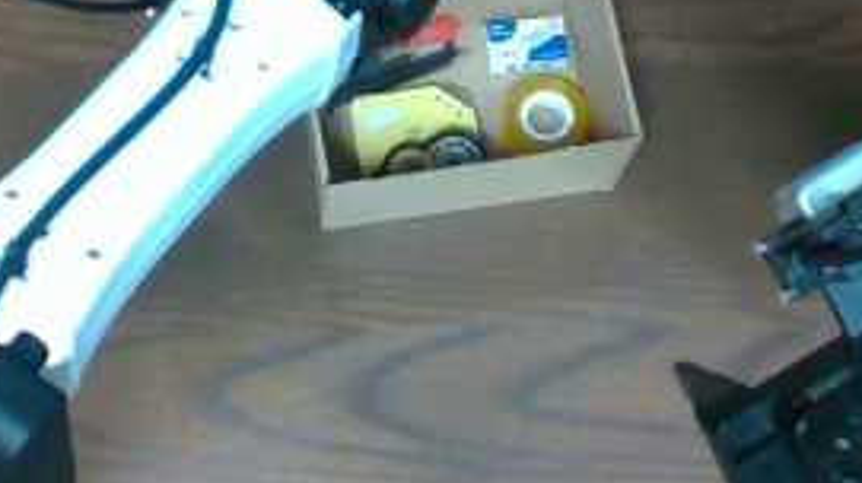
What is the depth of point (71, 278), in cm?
46.0
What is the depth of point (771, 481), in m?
0.514
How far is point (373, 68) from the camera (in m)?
0.732
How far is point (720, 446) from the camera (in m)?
0.503
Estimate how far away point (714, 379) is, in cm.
54.0
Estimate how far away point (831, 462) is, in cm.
49.3
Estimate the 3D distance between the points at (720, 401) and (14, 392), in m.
0.244
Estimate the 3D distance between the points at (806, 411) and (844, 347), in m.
0.032
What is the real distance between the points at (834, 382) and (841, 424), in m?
0.014
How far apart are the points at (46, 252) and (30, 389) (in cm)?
4.7
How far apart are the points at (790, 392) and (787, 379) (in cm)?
0.7
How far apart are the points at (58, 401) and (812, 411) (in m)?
0.249
